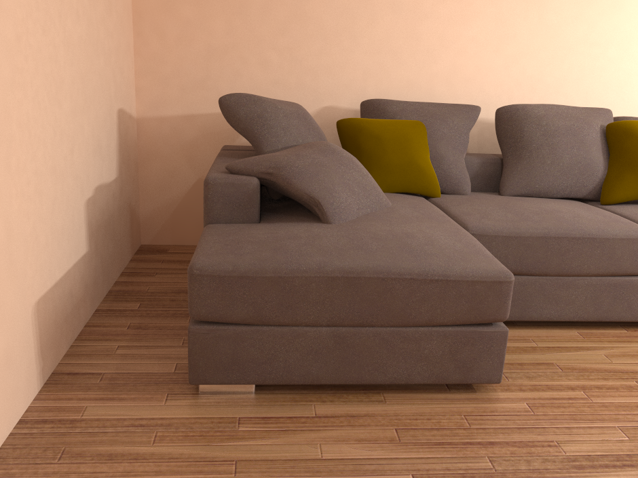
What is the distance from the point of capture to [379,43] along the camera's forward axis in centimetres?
407

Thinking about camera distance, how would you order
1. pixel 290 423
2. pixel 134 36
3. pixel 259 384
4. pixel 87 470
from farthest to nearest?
pixel 134 36
pixel 259 384
pixel 290 423
pixel 87 470

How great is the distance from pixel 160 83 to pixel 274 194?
1.41 metres

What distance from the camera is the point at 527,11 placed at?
409 cm

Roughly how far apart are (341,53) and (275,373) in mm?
2487

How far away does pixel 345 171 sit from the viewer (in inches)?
116

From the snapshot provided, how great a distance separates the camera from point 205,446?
2053mm

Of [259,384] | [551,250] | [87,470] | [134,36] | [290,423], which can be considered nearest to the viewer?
[87,470]

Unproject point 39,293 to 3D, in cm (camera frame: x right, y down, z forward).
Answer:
(-109, 21, 234)

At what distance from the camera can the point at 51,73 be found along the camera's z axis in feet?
7.95

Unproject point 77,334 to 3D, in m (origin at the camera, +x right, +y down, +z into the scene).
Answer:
(-1.14, 0.45, 2.82)

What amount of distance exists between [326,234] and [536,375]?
1.12 meters

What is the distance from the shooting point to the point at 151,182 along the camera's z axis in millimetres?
4186

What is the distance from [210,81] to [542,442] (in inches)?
119

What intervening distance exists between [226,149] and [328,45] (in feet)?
3.35

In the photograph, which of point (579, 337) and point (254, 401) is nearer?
point (254, 401)

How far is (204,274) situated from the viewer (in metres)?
2.22

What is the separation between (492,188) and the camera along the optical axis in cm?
393

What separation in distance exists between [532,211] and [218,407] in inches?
76.6

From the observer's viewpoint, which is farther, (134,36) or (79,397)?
(134,36)

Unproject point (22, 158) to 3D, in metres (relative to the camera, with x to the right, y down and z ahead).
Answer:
(-1.06, -0.29, 2.15)

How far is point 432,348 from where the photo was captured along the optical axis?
2.38m

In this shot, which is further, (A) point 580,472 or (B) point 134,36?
(B) point 134,36
